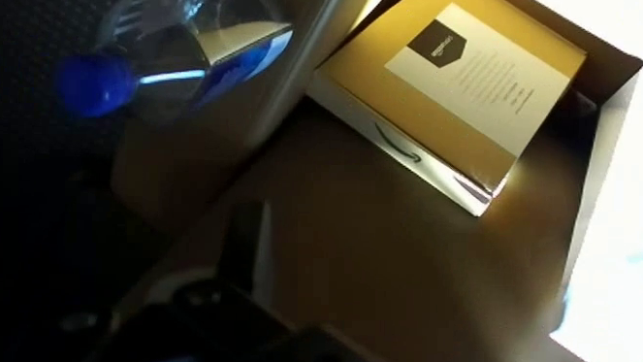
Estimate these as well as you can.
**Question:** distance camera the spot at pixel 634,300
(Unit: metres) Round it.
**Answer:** Approx. 0.49 metres.

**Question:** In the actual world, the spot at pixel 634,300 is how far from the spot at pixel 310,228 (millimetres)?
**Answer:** Approx. 231 millimetres.

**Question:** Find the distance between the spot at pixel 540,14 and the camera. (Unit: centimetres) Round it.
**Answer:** Approx. 65 centimetres.

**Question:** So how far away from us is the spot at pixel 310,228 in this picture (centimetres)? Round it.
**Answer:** Approx. 50 centimetres.

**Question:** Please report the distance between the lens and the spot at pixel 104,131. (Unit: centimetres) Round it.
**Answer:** Approx. 150 centimetres.

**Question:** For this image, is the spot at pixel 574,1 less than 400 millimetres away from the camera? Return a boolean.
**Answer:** False

